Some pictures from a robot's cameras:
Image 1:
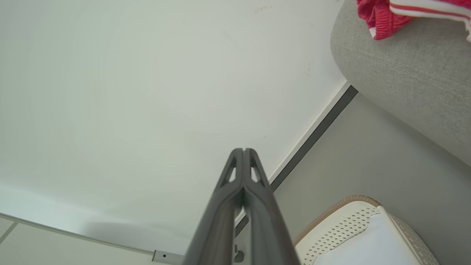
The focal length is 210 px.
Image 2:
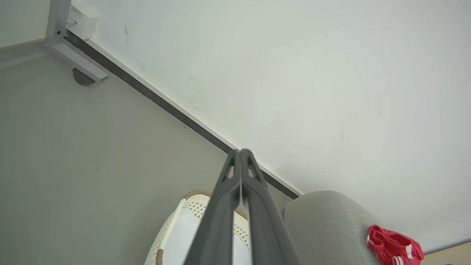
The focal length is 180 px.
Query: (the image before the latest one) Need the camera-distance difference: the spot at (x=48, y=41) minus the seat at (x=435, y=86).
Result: 16.1 inches.
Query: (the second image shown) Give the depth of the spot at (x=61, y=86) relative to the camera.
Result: 21.0 inches.
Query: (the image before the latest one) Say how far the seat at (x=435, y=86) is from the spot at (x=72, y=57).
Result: 32.3 inches.
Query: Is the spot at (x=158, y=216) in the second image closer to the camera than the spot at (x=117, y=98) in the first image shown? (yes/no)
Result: Yes.
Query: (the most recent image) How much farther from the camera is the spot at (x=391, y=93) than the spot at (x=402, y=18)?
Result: 5.3 inches.
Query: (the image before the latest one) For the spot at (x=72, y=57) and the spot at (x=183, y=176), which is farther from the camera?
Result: The spot at (x=183, y=176).
